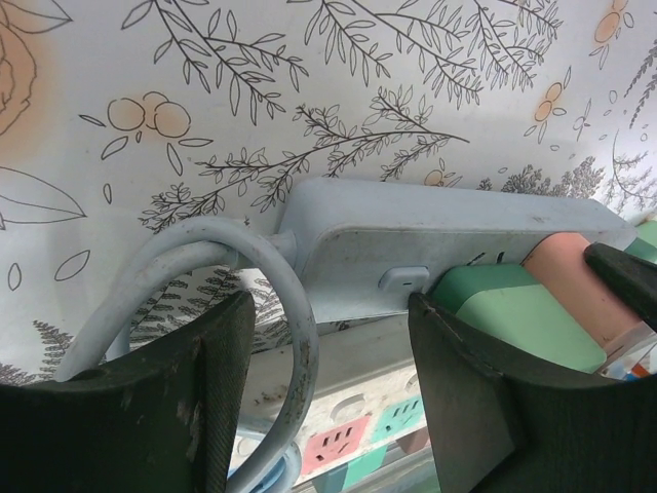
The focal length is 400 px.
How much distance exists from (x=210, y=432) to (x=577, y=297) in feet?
0.41

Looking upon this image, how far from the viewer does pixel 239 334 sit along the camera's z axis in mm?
128

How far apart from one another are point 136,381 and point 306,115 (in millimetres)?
86

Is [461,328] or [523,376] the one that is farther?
[461,328]

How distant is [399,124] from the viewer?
5.42 inches

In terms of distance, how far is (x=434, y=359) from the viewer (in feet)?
0.35

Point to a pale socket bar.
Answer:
(452, 220)

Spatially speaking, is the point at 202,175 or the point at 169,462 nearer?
the point at 169,462

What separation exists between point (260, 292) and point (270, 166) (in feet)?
0.17

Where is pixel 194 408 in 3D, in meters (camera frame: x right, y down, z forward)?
(-0.029, 0.035, 0.088)

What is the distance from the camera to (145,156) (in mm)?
104

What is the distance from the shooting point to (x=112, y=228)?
11.1cm

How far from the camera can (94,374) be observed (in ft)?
0.24

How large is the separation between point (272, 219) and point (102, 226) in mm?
51

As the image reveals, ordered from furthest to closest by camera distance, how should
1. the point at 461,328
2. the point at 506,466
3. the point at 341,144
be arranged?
the point at 341,144
the point at 461,328
the point at 506,466

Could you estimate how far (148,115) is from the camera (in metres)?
0.10

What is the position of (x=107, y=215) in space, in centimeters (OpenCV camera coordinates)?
(-5.9, -0.9, 10.8)

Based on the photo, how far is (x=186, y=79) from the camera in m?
0.10
